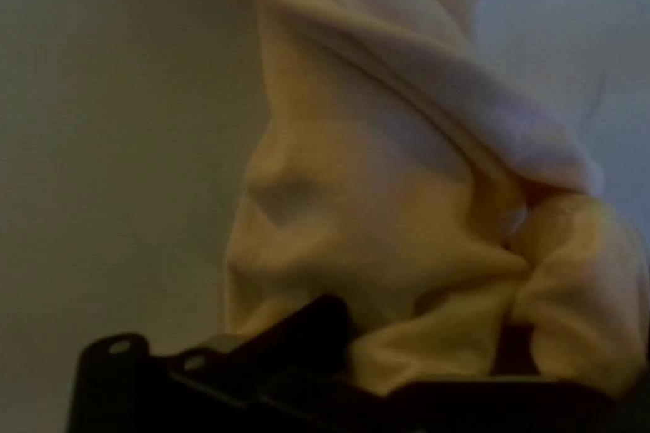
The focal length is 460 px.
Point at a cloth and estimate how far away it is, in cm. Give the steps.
Location: (423, 212)
Edge pixels: (244, 188), (600, 189)
Apparent size = sqrt((600 - 244)^2 + (189 - 188)^2) = 356 px
True size: about 9.7 cm
Distance from the camera = focal length * true size / apparent size = 460 * 9.7 / 356 = 12.5 cm
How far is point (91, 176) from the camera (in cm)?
14.2
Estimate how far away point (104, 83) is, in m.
0.135
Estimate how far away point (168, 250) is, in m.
0.149
